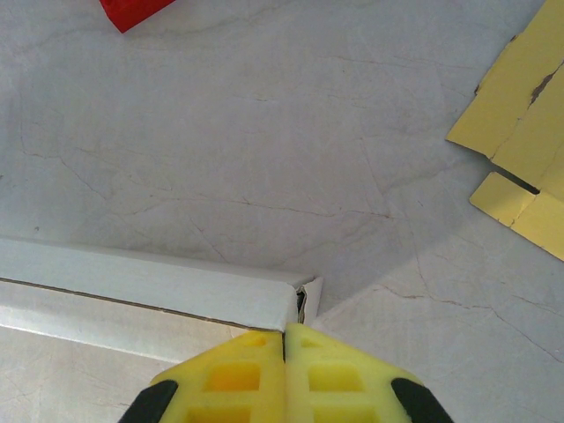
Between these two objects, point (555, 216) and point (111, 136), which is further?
point (111, 136)

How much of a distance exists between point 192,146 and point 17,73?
0.19 meters

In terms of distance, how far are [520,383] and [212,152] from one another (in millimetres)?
248

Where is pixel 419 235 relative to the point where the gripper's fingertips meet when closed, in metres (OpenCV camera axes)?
(0.091, -0.020, 0.133)

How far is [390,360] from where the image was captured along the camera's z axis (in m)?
0.21

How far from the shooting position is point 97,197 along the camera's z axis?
270 mm

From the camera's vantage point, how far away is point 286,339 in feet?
0.27

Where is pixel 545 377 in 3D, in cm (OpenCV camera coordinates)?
(15.6, 9.6, 20.0)

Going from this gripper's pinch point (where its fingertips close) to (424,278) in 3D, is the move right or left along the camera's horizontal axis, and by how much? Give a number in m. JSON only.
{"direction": "right", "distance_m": 0.092}

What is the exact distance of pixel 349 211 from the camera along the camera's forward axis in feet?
0.78

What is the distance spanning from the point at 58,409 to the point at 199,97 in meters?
0.25

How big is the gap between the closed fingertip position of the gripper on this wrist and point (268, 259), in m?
0.15

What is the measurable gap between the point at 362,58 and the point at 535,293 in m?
0.19

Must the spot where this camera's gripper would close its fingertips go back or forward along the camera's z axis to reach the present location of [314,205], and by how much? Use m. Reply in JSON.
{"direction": "forward", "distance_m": 0.148}

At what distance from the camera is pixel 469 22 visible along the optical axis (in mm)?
247

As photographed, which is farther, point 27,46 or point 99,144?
point 27,46

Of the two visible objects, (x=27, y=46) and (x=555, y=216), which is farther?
(x=27, y=46)

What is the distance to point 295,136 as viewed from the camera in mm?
253

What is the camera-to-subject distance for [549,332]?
0.20 m

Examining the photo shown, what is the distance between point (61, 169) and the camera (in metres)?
0.28

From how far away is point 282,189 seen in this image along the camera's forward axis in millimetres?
247

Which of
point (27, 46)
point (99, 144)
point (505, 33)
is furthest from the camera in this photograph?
point (27, 46)

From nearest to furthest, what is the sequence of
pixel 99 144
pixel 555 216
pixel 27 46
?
pixel 555 216, pixel 99 144, pixel 27 46

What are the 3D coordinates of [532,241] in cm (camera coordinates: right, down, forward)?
(15.8, 1.8, 21.2)

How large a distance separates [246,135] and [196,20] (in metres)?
0.11

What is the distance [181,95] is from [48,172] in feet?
0.42

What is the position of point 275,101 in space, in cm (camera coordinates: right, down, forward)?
(-0.2, -8.3, 26.0)
